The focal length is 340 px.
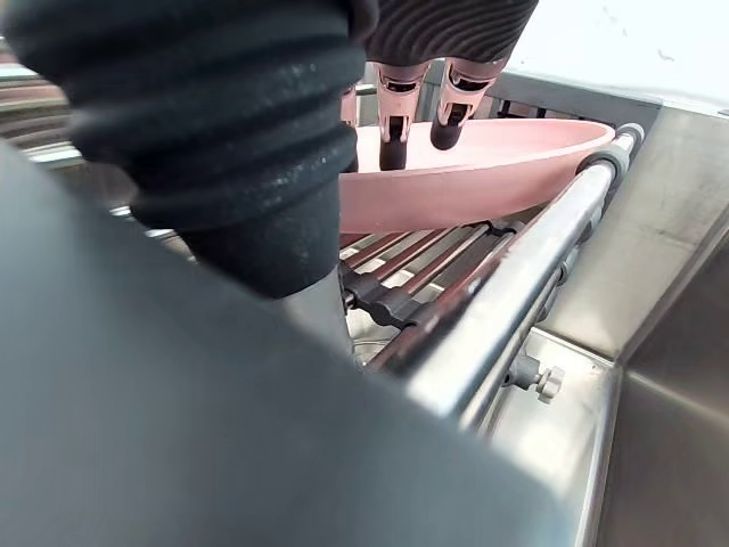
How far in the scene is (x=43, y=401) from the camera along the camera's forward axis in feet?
0.130

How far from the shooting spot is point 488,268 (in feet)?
0.260

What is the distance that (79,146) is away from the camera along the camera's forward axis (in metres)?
0.061

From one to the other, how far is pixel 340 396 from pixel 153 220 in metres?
0.041

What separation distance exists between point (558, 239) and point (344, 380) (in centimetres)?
6.6

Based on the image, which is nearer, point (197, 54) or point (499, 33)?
point (197, 54)

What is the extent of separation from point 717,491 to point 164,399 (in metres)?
0.254

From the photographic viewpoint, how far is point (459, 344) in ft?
0.211

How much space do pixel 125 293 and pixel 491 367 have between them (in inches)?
2.57

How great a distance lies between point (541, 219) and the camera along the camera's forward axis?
9.2 cm

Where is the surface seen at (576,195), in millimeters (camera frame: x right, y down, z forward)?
(62, -25, 97)

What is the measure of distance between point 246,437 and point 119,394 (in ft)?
0.067

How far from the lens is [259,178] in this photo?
0.168 ft

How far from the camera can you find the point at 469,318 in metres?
0.069

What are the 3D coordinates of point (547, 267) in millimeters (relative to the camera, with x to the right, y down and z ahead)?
(45, -4, 81)

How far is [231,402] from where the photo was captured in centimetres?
5.6

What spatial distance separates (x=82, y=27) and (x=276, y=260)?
3.9 cm

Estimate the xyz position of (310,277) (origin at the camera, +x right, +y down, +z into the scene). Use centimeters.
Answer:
(-0.8, -0.2, 6.4)

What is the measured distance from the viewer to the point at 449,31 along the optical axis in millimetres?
71
